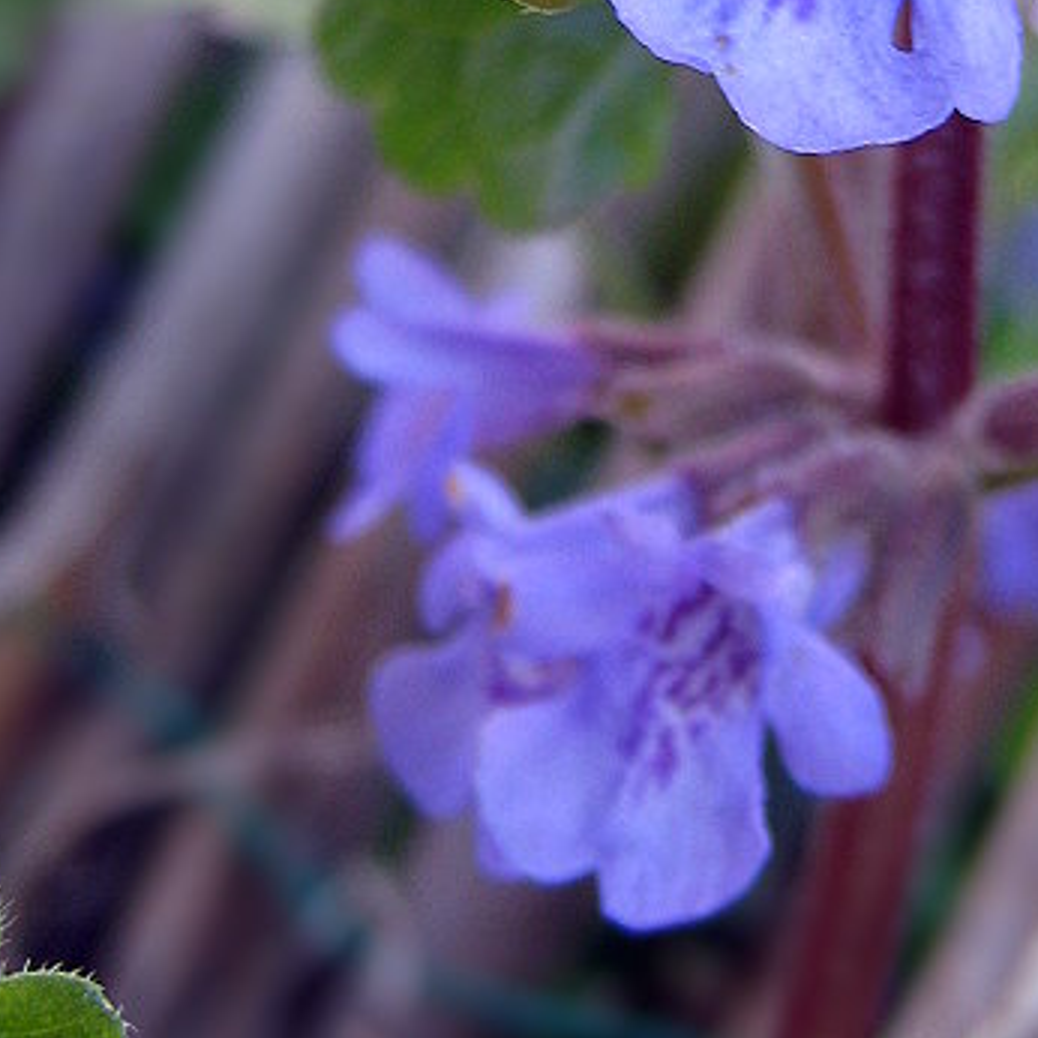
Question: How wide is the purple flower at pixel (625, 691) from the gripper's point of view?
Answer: 1.2 cm wide.

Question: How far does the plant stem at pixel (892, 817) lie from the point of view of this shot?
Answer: About 10.8 cm.

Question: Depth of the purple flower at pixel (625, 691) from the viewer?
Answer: It's roughly 9.7 cm from the lens.

